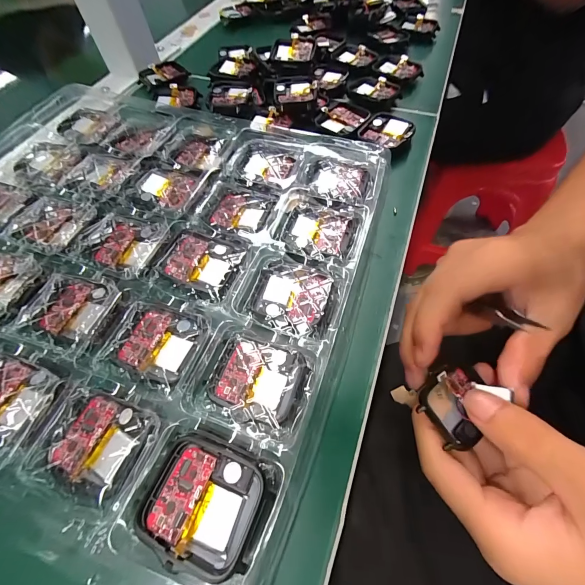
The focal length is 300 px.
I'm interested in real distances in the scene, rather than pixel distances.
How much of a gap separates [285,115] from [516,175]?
2.419ft

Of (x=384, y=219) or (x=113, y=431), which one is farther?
(x=384, y=219)

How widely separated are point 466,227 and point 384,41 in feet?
3.10

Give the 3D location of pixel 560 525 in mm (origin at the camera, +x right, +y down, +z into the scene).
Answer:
(112, 98, 127)

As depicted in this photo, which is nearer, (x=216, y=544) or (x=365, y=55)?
(x=216, y=544)

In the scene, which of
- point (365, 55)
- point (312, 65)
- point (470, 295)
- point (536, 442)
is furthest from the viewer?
point (365, 55)

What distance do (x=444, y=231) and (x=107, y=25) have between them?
1.11 m

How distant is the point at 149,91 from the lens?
0.30 meters

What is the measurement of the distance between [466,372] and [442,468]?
5.7cm

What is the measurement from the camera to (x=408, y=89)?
0.951ft

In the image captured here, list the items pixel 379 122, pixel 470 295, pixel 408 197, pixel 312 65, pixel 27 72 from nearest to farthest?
pixel 470 295 < pixel 408 197 < pixel 379 122 < pixel 312 65 < pixel 27 72

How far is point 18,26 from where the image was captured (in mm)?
735

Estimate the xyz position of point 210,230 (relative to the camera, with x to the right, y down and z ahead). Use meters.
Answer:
(-0.051, -0.038, 0.189)

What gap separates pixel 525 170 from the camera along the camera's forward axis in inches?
28.52

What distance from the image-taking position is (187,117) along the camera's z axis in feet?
0.78

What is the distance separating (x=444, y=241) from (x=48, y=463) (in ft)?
3.97

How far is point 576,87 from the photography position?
1.926ft

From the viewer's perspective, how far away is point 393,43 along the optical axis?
0.33 metres

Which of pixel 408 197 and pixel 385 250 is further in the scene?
pixel 408 197

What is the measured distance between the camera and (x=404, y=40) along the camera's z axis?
333 millimetres

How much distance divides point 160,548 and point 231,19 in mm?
499

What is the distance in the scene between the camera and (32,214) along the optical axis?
199 mm

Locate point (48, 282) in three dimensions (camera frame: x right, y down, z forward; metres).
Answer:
(-0.139, -0.006, 0.173)
